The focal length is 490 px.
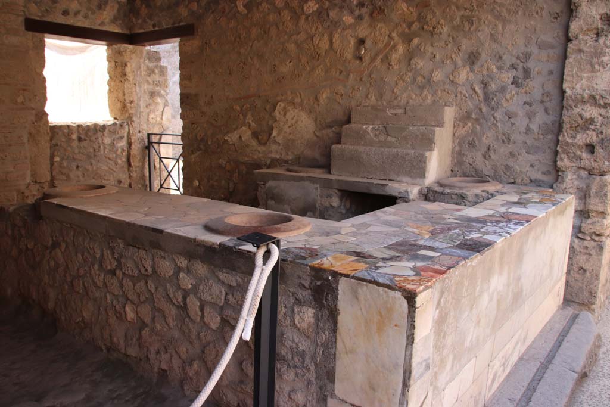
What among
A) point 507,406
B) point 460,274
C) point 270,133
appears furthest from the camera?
point 270,133

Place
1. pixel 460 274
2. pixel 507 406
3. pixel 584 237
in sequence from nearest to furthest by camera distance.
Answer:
pixel 460 274, pixel 507 406, pixel 584 237

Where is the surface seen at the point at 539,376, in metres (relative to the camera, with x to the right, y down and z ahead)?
(1.26, 0.93, 2.62)

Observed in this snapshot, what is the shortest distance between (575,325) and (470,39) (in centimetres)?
224

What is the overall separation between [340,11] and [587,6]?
2025 millimetres

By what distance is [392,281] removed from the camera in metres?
1.68

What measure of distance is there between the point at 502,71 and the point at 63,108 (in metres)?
7.81

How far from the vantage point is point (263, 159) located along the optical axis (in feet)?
17.4

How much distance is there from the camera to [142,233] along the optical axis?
2.52 m

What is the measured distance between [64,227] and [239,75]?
293 cm

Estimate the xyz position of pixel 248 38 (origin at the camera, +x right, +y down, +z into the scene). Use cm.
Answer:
(-60, -177, 524)

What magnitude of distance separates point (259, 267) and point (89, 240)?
175cm

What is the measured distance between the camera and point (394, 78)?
424 centimetres

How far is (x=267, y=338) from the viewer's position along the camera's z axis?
1586mm

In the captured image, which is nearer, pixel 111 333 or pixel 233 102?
pixel 111 333

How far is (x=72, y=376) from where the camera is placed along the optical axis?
2711 millimetres

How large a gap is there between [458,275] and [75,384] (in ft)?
6.86

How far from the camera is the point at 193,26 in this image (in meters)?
5.67

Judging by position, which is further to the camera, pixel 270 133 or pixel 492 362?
pixel 270 133

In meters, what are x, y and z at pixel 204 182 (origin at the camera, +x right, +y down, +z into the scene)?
(-1.23, -0.26, 5.93)

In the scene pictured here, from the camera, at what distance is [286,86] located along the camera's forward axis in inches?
197

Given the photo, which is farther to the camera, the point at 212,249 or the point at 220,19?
the point at 220,19

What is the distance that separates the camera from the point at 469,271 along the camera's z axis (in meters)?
1.96
